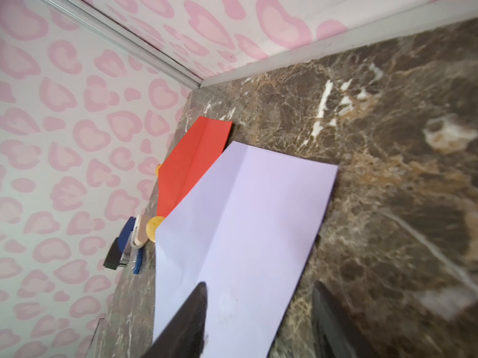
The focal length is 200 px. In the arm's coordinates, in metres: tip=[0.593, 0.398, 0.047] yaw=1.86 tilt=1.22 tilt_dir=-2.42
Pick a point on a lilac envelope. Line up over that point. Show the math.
Lilac envelope: pixel (246, 217)
Going straight down, the gripper lands at: (295, 297)
Offset right in the picture ≈ -0.041 m
Offset up in the picture ≈ 0.054 m
Picture right, in the arm's axes = (cos(yaw), sin(yaw)) = (cos(1.86), sin(1.86)) = (-0.285, 0.958)
Picture up, in the arm's axes = (-sin(yaw), cos(yaw)) = (-0.958, -0.285)
Move = offset right × picture right + offset up × picture up = -0.041 × (-0.285, 0.958) + 0.054 × (-0.958, -0.285) = (-0.040, -0.055) m
Goal = tip + move = (0.593, 0.398) + (-0.040, -0.055) = (0.553, 0.343) m
Distance to move = √((-0.040)² + (-0.055)²) = 0.068 m
Lined up before the move (within 0.02 m)? 0.068 ≥ 0.02, so no
